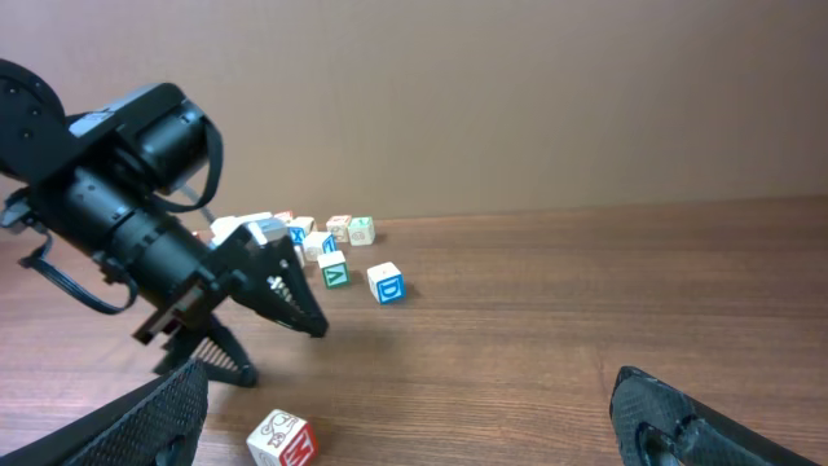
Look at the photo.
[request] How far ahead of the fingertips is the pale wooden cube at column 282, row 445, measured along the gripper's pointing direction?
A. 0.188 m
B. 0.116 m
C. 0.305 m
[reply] B.
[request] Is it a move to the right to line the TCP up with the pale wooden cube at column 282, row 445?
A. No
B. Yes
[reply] A.
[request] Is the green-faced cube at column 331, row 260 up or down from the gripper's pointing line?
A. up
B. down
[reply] B.
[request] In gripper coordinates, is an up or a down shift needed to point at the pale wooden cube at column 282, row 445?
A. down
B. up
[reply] A.
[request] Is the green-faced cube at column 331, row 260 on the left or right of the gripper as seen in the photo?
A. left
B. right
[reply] A.
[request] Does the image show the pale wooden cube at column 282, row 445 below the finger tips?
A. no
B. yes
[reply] B.
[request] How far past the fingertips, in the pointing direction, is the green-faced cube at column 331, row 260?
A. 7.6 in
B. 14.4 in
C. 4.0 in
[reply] B.
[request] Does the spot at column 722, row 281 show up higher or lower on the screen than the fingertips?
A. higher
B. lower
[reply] A.
